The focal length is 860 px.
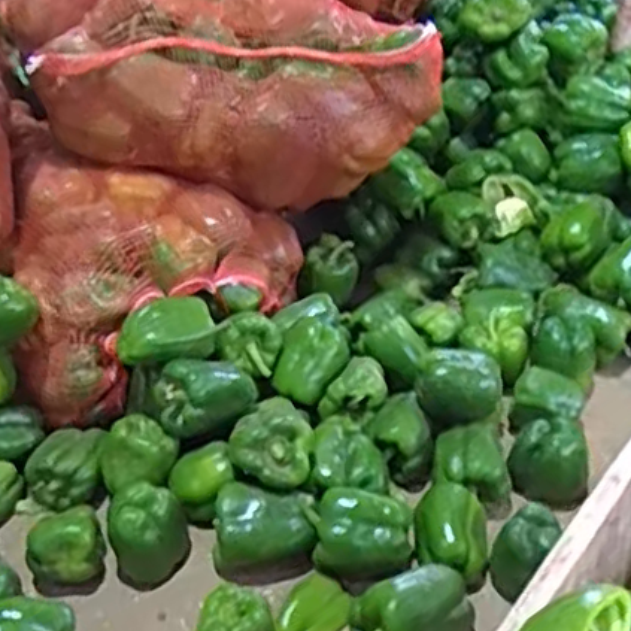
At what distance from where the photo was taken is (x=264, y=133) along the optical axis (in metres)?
1.03

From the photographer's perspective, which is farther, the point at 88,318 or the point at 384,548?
the point at 88,318

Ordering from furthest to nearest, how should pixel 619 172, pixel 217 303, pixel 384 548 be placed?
pixel 619 172
pixel 217 303
pixel 384 548

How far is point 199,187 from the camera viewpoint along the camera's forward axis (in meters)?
1.11

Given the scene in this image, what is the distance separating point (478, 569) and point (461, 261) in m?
0.53

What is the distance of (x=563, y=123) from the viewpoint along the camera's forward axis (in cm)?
137.9

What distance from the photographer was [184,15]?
3.607 feet

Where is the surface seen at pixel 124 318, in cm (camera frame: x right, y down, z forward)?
(-21.7, 0.3, 97.5)

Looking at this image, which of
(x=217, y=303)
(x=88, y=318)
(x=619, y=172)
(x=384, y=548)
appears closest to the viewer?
(x=384, y=548)

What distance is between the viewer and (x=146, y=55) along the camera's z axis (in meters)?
1.05

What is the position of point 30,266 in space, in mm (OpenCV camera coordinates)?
(-343, -59, 1029)

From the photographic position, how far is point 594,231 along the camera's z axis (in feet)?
3.88

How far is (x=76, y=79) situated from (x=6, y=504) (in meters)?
0.50

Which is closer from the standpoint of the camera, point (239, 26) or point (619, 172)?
point (239, 26)

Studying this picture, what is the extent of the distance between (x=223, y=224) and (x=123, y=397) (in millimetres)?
243

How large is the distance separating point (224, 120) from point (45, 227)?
0.25m

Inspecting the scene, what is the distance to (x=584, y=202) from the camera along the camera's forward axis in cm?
127.3

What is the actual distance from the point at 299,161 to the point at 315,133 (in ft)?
0.14

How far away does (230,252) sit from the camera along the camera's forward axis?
1063mm

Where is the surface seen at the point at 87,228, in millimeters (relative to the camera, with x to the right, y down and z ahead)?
(-269, -102, 1010)

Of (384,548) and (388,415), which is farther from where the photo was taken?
(388,415)

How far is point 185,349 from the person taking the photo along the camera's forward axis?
959 mm

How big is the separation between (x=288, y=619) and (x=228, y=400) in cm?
24.7
